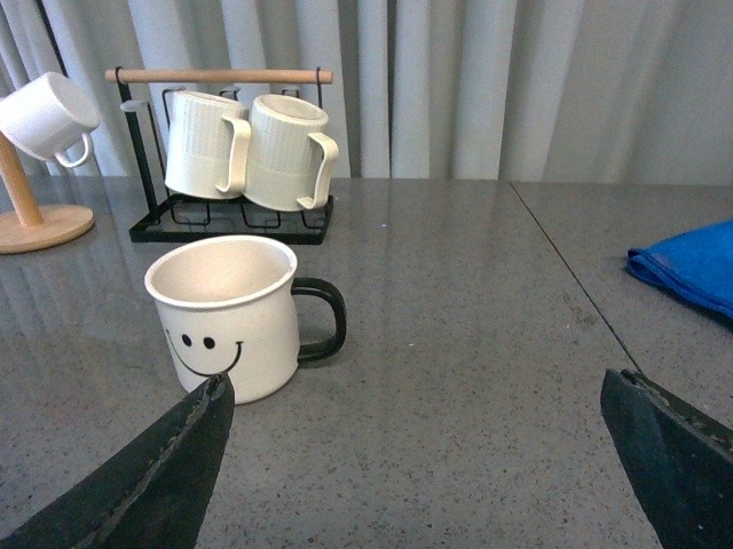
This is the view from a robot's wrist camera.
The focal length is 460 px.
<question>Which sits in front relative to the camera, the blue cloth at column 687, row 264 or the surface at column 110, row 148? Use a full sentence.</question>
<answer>Weighing the blue cloth at column 687, row 264 against the surface at column 110, row 148 for camera distance, the nearer is the blue cloth at column 687, row 264.</answer>
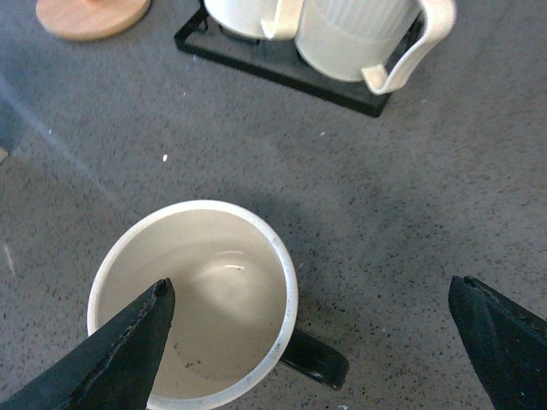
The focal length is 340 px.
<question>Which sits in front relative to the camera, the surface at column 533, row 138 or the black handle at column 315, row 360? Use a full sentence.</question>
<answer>Weighing the surface at column 533, row 138 against the black handle at column 315, row 360 for camera distance, the nearer is the black handle at column 315, row 360.</answer>
